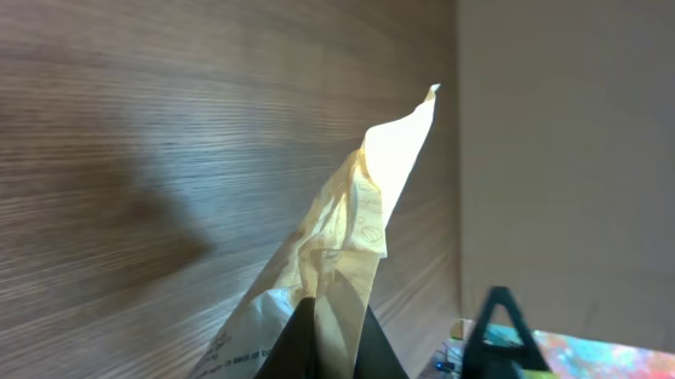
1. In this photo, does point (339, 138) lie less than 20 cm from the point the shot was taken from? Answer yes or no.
no
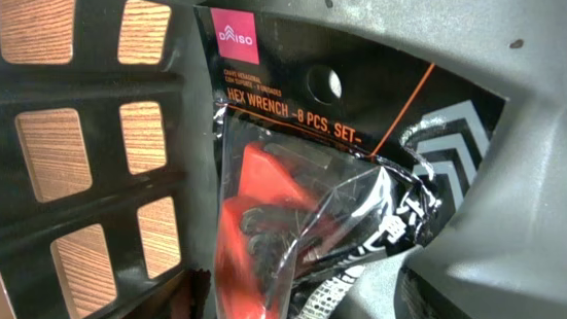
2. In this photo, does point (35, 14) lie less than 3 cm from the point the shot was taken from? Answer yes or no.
no
